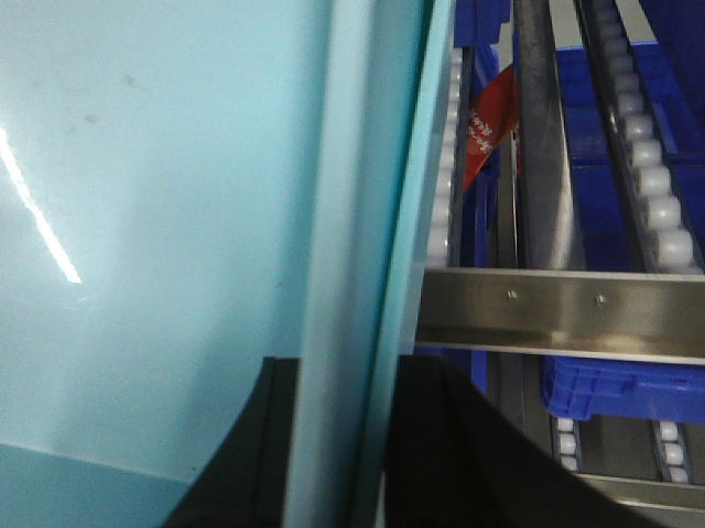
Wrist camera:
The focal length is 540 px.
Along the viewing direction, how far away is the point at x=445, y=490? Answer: About 7.2 centimeters
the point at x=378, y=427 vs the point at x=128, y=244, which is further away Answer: The point at x=128, y=244
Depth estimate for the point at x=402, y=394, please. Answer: About 9.4 centimeters
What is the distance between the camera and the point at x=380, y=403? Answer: About 9.1 centimeters
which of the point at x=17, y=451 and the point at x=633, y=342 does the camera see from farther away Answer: The point at x=633, y=342
